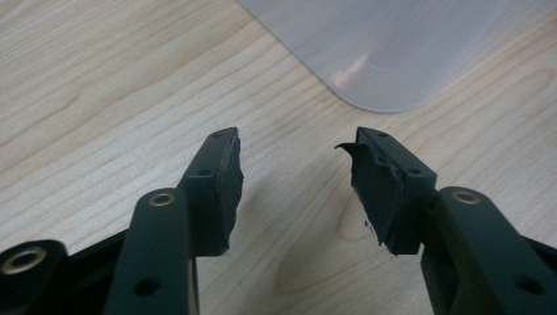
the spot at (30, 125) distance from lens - 0.136 metres
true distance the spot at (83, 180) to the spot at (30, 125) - 0.044 metres
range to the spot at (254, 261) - 0.108 metres
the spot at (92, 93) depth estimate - 0.141 metres
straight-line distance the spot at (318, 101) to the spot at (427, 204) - 0.072 metres
